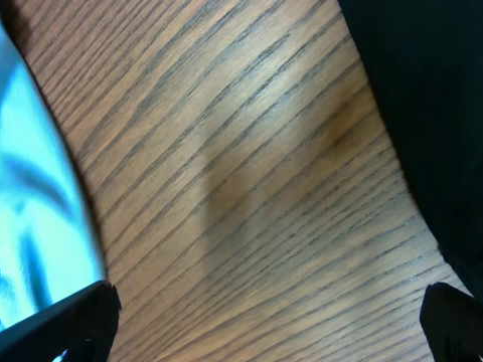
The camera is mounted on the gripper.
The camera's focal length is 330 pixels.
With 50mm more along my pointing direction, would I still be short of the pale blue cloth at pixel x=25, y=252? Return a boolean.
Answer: true
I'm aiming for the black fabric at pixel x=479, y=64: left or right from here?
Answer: right
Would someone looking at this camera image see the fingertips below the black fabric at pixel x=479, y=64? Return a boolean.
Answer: True.
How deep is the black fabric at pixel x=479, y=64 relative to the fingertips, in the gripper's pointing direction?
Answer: Around 2.5in forward.
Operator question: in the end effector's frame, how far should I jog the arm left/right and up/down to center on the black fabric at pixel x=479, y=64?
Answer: Aligning the claw with the black fabric at pixel x=479, y=64 in gripper coordinates takes 3.2in right and 2.3in up.
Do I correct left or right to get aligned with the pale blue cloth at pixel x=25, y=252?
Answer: Left for the pale blue cloth at pixel x=25, y=252.
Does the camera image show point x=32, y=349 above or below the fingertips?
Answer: In the camera image, point x=32, y=349 is below the fingertips.
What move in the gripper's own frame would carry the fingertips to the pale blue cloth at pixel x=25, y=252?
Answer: It's 5.5in left, 1.7in down and 3.1in forward in the gripper's frame.
